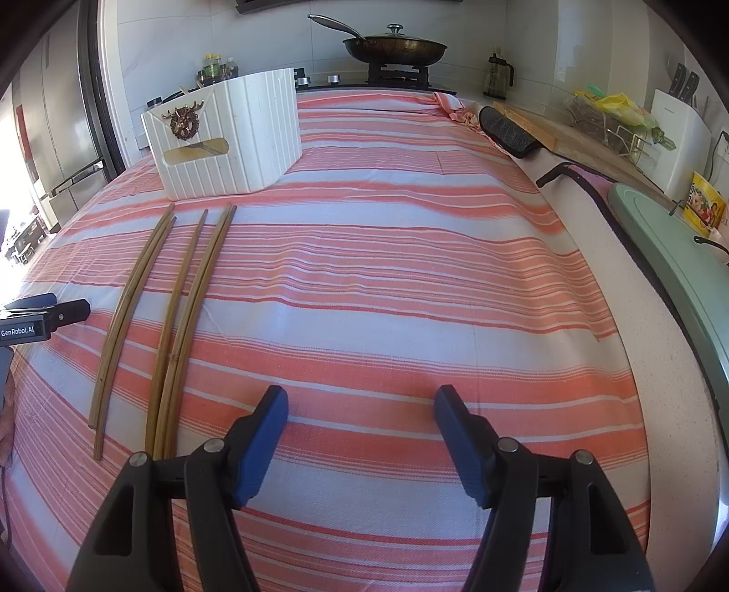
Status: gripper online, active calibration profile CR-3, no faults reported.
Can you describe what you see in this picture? Your gripper is over a table with a red-and-white striped cloth, which holds several thin wooden sticks and a white ribbed container, with a kitchen in the background.
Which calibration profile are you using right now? I am using calibration profile CR-3.
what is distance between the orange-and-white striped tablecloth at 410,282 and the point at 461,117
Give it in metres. 0.528
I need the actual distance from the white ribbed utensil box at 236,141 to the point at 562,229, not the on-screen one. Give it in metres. 0.308
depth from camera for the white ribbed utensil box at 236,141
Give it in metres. 0.207
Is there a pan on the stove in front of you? Yes, a pan with a lid is sitting on the stove.
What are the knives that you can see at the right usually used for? Cutting food.
